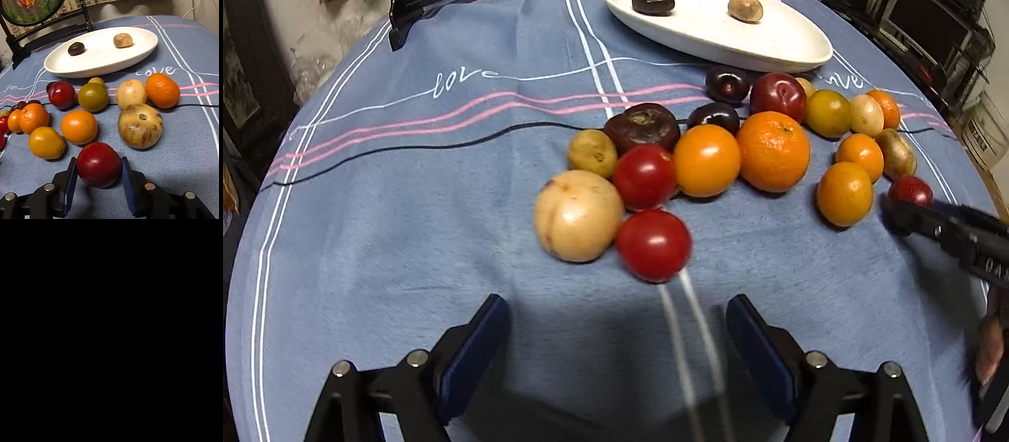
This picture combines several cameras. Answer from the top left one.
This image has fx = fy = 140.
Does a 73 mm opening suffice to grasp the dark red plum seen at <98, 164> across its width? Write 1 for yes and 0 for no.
1
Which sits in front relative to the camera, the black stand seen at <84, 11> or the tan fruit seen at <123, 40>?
The tan fruit
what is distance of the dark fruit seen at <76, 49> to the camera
295 mm
